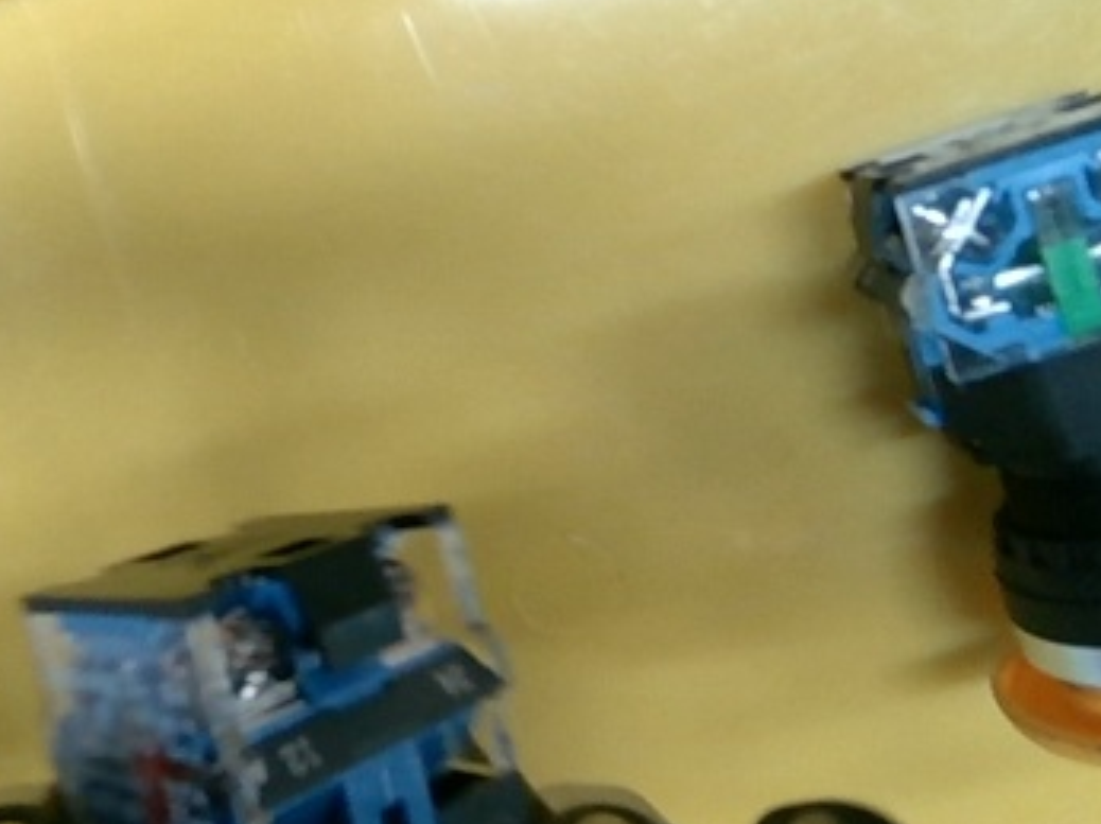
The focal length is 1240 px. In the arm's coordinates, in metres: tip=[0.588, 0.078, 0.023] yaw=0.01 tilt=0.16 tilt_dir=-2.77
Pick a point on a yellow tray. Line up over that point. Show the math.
Yellow tray: pixel (310, 71)
Spot straight below the gripper: (326, 643)
Gap right in the image ~ -0.001 m
Gap up in the image ~ 0.088 m
Image right, in the arm's axes = (cos(yaw), sin(yaw)) = (cos(0.01), sin(0.01)) = (1.000, 0.010)
Image up, in the arm's axes = (-sin(yaw), cos(yaw)) = (-0.010, 1.000)
Move = gap right * image right + gap up * image up = -0.001 * (1.000, 0.010) + 0.088 * (-0.010, 1.000) = (-0.002, 0.088) m
Target = tip + move = (0.588, 0.078) + (-0.002, 0.088) = (0.586, 0.166) m
Length of the move = sqrt((-0.002)**2 + 0.088**2) = 0.088 m
Lined up already (within 0.02 m)? 0.088 >= 0.02, so no
